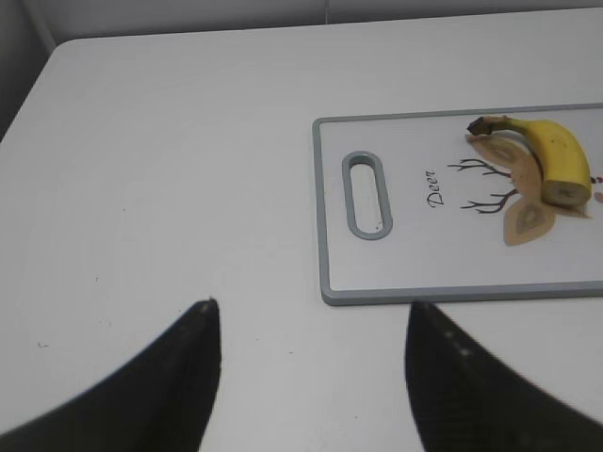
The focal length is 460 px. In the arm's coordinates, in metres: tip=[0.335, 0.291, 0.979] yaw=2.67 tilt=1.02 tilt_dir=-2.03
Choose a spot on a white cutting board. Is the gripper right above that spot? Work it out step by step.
White cutting board: at (414, 273)
Spot straight below the gripper: below the image
Gap right in the image ≈ 0.083 m
Gap up in the image ≈ 0.147 m
Image right, in the arm's axes = (cos(yaw), sin(yaw)) = (cos(2.67), sin(2.67)) = (-0.891, 0.454)
Image up, in the arm's axes = (-sin(yaw), cos(yaw)) = (-0.454, -0.891)
Move = gap right × image right + gap up × image up = 0.083 × (-0.891, 0.454) + 0.147 × (-0.454, -0.891) = (-0.141, -0.093) m
Goal = tip + move = (0.335, 0.291) + (-0.141, -0.093) = (0.194, 0.198) m
Distance to move = √((-0.141)² + (-0.093)²) = 0.169 m
Lined up (within 0.02 m)? 0.169 ≥ 0.02, so no
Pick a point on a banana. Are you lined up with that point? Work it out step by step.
Banana: at (553, 160)
Spot straight below the gripper: below the image
Gap right in the image ≈ 0.215 m
Gap up in the image ≈ 0.245 m
Image right, in the arm's axes = (cos(yaw), sin(yaw)) = (cos(2.67), sin(2.67)) = (-0.891, 0.454)
Image up, in the arm's axes = (-sin(yaw), cos(yaw)) = (-0.454, -0.891)
Move = gap right × image right + gap up × image up = 0.215 × (-0.891, 0.454) + 0.245 × (-0.454, -0.891) = (-0.303, -0.121) m
Goal = tip + move = (0.335, 0.291) + (-0.303, -0.121) = (0.032, 0.170) m
Distance to move = √((-0.303)² + (-0.121)²) = 0.326 m
Lined up (within 0.02 m)? 0.326 ≥ 0.02, so no
